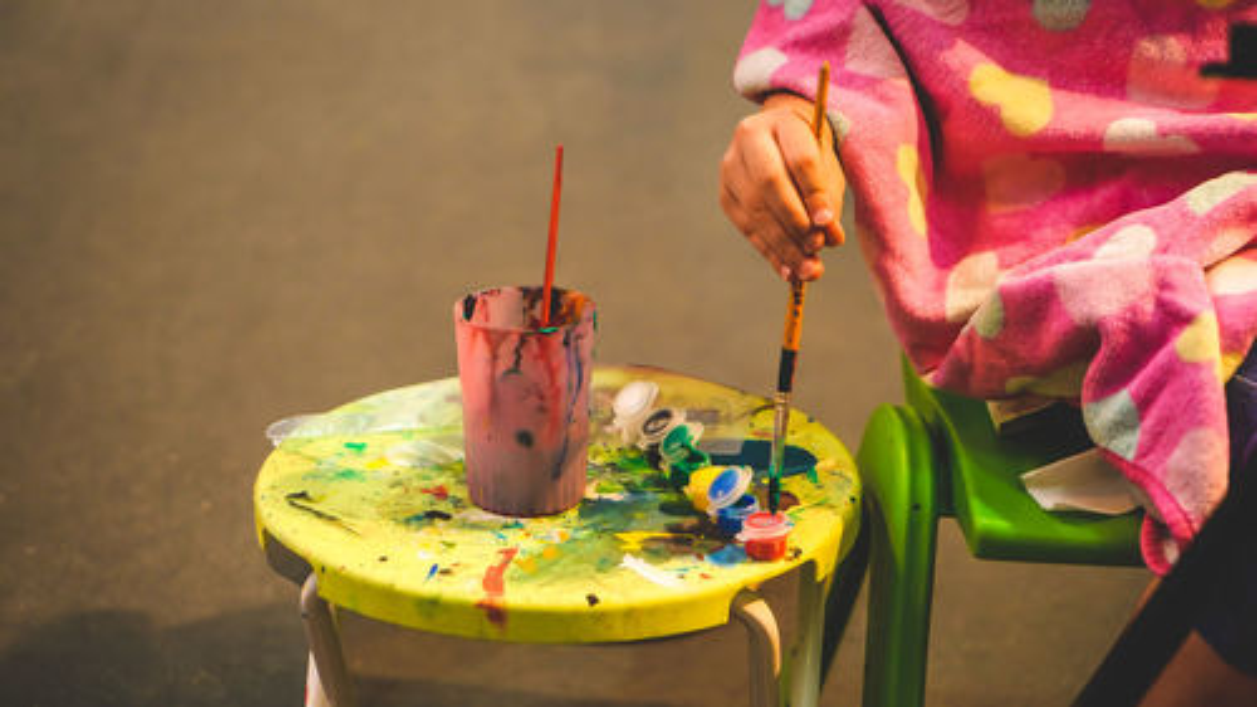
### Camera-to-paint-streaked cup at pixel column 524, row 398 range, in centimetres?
Approx. 84.7 centimetres

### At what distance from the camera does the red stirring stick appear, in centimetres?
Approx. 84.1 centimetres

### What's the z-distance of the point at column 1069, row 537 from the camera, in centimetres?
Approx. 86.1 centimetres

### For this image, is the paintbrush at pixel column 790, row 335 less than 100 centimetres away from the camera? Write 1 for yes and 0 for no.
1

